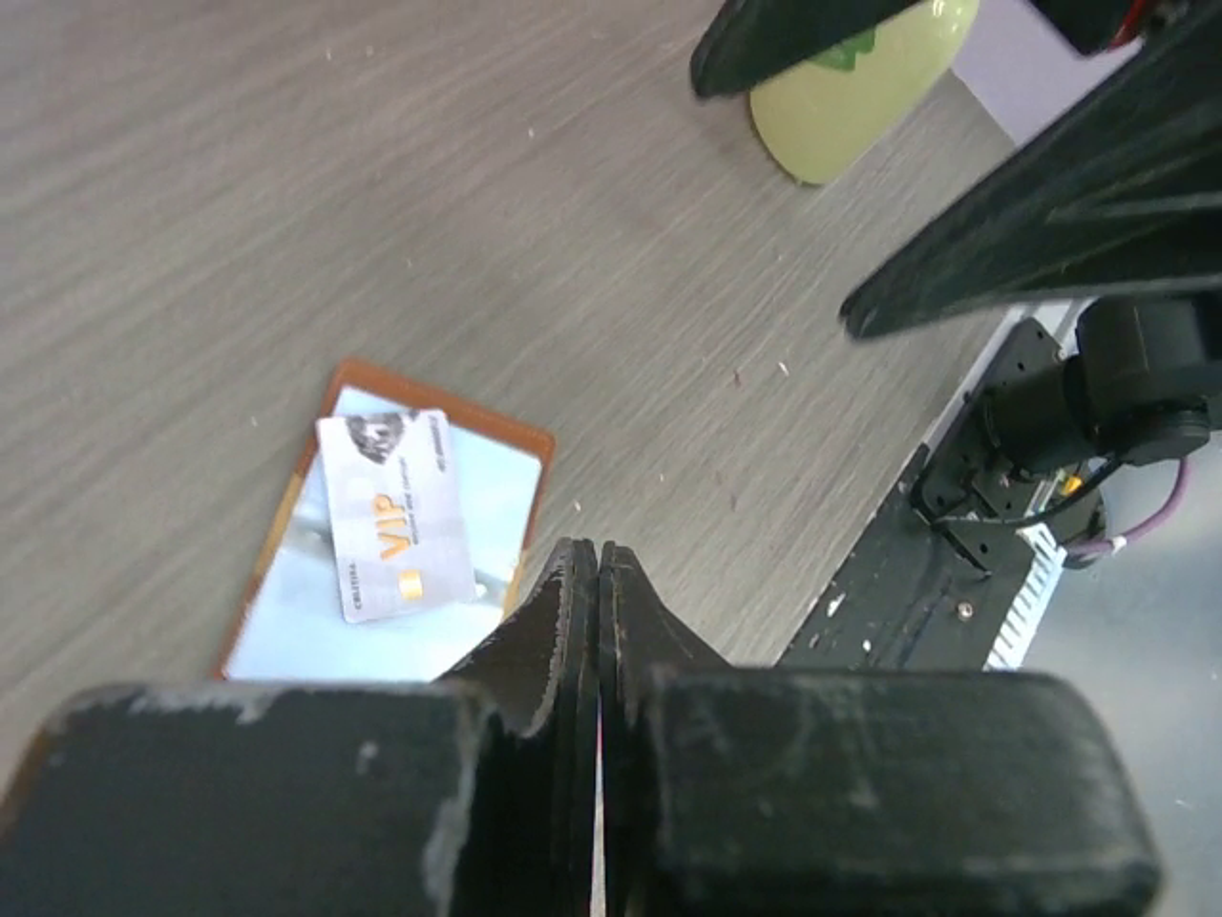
(1) The length of the pale credit card is what?
(a) 5 centimeters
(b) 15 centimeters
(c) 9 centimeters
(d) 3 centimeters
Solution: (c)
(2) Does the pale credit card stretch wider than 11 centimeters?
(a) Yes
(b) No
Solution: (b)
